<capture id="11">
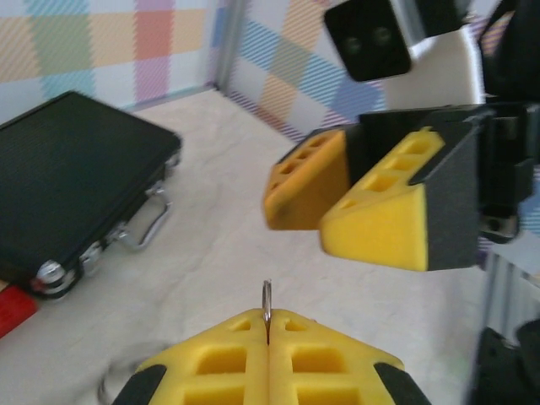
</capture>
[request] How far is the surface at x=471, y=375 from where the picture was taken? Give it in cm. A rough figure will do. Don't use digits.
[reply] Forty-five centimetres.
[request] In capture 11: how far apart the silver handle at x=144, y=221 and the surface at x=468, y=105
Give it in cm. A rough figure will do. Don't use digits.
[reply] Forty-two centimetres.
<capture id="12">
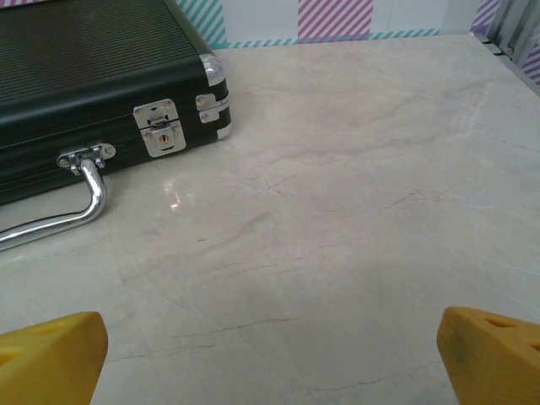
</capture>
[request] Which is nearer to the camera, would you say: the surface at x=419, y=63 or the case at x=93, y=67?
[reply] The case at x=93, y=67.
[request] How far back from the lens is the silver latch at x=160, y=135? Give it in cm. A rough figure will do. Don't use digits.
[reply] Twenty-three centimetres.
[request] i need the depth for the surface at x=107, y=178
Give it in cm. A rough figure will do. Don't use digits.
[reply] Twenty-four centimetres.
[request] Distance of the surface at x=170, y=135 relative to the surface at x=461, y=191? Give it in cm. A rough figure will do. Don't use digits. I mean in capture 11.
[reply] Forty-six centimetres.
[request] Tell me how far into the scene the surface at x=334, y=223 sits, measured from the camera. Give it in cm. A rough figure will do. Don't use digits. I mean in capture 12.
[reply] Twenty-one centimetres.
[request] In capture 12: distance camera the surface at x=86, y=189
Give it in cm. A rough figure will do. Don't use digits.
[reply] Twenty-three centimetres.
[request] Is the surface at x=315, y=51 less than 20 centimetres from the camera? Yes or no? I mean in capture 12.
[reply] No.
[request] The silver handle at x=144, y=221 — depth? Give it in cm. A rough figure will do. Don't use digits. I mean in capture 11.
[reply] Forty-seven centimetres.
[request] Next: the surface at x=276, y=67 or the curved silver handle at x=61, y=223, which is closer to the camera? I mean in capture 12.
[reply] The curved silver handle at x=61, y=223.
